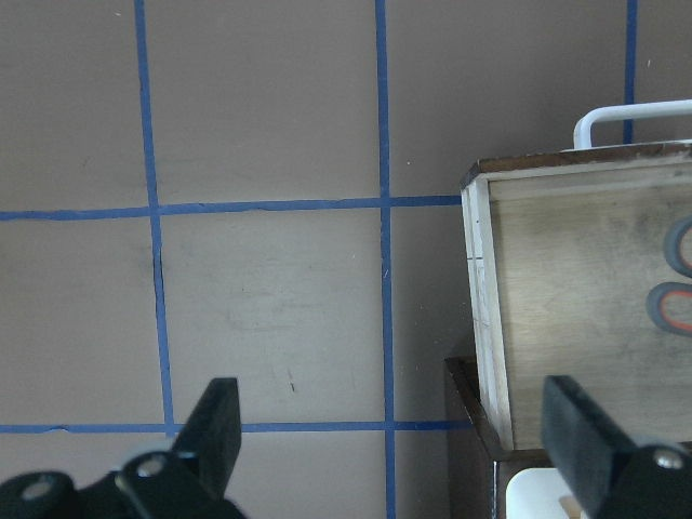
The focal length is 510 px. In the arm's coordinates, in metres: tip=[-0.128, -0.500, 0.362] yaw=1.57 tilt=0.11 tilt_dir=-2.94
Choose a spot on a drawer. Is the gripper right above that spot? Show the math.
Drawer: at (480, 315)
Spot straight below the gripper: (382, 260)
Offset right in the image ≈ 0.071 m
Offset up in the image ≈ -0.027 m
Image right, in the arm's axes = (cos(yaw), sin(yaw)) = (cos(1.57), sin(1.57)) = (0.001, 1.000)
Image up, in the arm's axes = (-sin(yaw), cos(yaw)) = (-1.000, 0.001)
Move = offset right × image right + offset up × image up = 0.071 × (0.001, 1.000) + (-0.027) × (-1.000, 0.001) = (0.027, 0.071) m
Goal = tip + move = (-0.128, -0.500) + (0.027, 0.071) = (-0.101, -0.429) m
Distance to move = √(0.027² + 0.071²) = 0.076 m
Lined up (within 0.02 m)? 0.076 ≥ 0.02, so no
